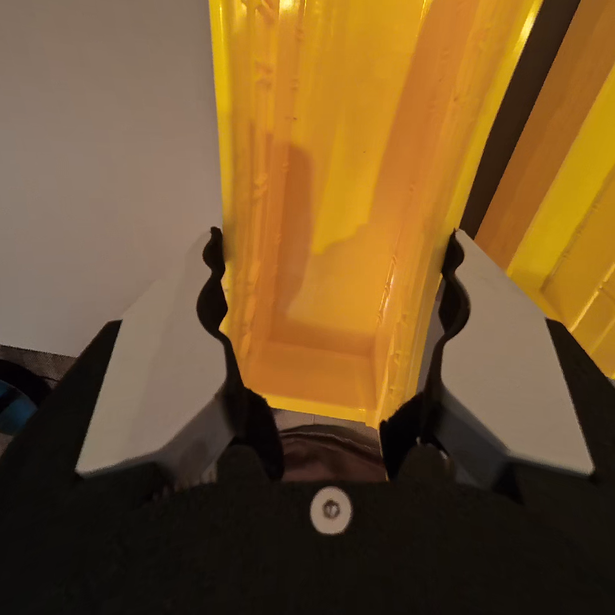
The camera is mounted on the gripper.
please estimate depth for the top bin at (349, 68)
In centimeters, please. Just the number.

18.4

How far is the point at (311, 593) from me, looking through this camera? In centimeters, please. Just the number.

4.7

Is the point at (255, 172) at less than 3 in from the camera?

no

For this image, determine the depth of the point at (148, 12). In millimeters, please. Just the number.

245

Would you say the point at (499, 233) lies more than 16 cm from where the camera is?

yes

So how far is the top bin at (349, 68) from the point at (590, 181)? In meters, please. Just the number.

0.213

